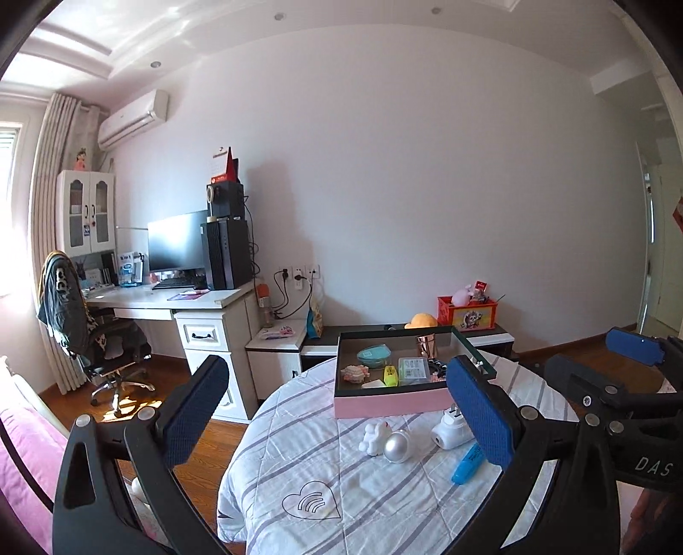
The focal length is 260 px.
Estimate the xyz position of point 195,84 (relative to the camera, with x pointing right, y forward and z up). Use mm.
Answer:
(-1116, 1430, 1561)

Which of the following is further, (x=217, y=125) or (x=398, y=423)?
(x=217, y=125)

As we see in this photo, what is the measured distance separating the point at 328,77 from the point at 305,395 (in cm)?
183.0

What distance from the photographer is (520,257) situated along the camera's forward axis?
148.3 cm

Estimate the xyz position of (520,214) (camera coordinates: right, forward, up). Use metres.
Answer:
(1.264, 1.432, 0.456)

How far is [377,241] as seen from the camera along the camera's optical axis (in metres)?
1.55

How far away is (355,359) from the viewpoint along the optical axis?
0.57 metres

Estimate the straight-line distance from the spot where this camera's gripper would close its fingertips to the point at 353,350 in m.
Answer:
0.49

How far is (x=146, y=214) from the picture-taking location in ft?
5.42

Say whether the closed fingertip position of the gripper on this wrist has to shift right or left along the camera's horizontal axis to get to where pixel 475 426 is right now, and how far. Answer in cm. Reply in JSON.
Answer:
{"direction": "right", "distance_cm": 5.1}

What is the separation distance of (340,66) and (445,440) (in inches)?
78.57

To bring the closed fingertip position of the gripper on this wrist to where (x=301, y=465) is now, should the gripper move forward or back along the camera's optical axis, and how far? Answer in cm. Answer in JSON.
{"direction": "forward", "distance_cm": 15.8}

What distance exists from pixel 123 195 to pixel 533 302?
3.42m

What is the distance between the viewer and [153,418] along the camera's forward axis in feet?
0.20

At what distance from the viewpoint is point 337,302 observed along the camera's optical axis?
163.7cm

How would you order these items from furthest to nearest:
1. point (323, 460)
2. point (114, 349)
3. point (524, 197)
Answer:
point (524, 197) → point (114, 349) → point (323, 460)

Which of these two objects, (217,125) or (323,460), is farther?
(217,125)

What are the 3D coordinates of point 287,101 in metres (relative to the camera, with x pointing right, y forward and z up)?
(-0.319, 1.432, 1.190)

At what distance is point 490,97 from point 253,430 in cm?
219.9

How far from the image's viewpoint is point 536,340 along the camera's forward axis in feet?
5.17

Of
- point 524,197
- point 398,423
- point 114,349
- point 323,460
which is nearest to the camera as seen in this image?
point 323,460

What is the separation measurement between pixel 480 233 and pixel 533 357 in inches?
43.51

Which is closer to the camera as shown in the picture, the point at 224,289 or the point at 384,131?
the point at 224,289

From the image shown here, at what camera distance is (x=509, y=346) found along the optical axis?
1.21 metres

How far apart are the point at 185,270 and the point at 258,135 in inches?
40.39

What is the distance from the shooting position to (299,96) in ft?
4.66

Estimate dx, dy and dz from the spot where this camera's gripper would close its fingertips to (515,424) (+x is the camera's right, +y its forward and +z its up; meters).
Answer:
(0.055, -0.073, -0.009)
